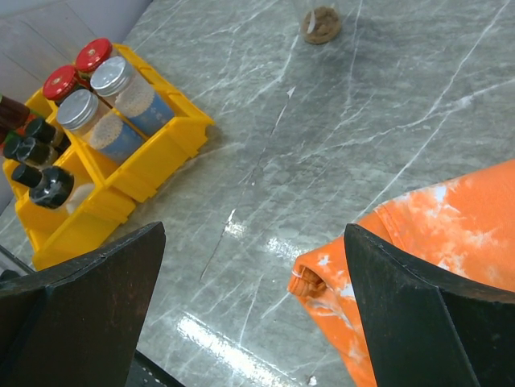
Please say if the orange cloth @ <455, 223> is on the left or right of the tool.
Right.
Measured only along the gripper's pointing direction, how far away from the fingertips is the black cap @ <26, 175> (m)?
0.18 m.
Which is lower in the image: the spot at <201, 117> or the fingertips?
The fingertips.
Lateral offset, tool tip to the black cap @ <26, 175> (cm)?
Left 29 cm.
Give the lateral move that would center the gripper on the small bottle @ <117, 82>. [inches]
Left 7 in.
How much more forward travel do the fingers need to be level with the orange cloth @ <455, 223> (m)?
0.08 m.
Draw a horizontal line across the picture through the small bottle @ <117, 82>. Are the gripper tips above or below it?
Below.
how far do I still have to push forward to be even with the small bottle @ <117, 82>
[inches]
11 in.
